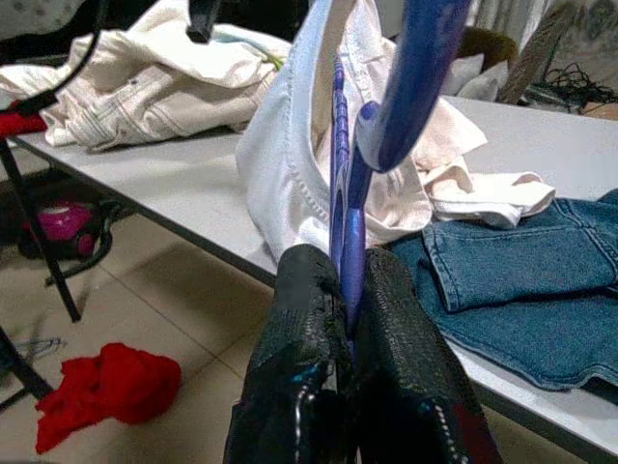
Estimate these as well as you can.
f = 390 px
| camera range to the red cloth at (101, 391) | 101.1 cm. |
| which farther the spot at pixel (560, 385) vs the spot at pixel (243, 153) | The spot at pixel (243, 153). |
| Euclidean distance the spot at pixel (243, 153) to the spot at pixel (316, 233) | 8.3 cm. |
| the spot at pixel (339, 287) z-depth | 7.7 cm. |
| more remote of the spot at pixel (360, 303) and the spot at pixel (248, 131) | The spot at pixel (248, 131). |
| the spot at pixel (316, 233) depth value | 26.8 cm. |
